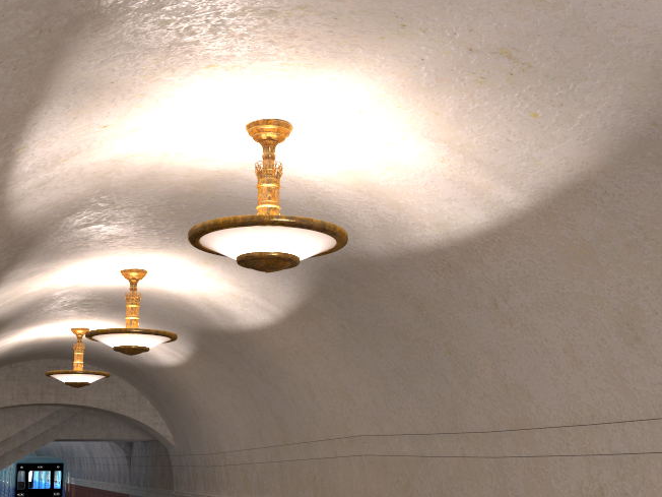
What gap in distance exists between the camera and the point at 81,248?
8.60 metres

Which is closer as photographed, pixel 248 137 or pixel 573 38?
pixel 573 38

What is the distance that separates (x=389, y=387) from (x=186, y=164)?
4.00 metres

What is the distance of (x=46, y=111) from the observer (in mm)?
4444

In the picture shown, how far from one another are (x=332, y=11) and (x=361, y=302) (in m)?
4.68

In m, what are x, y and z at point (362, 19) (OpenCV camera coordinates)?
(0.16, -1.12, 4.48)

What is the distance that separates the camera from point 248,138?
6.08 metres

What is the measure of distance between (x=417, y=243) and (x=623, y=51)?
3.04 m

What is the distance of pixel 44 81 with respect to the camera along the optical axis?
403 centimetres

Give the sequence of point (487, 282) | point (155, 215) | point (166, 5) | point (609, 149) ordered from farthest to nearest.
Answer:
1. point (155, 215)
2. point (487, 282)
3. point (609, 149)
4. point (166, 5)

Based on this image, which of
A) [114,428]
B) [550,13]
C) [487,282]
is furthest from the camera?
[114,428]

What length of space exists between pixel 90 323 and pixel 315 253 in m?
9.17

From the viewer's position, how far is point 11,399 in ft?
60.2

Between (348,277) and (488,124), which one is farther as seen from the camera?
(348,277)

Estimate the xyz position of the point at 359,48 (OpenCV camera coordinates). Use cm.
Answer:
(15, -105, 479)

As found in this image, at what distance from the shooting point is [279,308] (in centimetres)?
1020

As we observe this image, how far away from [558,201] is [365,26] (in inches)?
75.1

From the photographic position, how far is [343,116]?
18.6 ft

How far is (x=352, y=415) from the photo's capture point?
34.8 ft

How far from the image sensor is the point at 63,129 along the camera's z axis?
488cm

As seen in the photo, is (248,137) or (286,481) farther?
(286,481)

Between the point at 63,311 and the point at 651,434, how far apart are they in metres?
8.75

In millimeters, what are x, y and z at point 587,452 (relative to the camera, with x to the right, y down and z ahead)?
(1982, 1576, 6864)
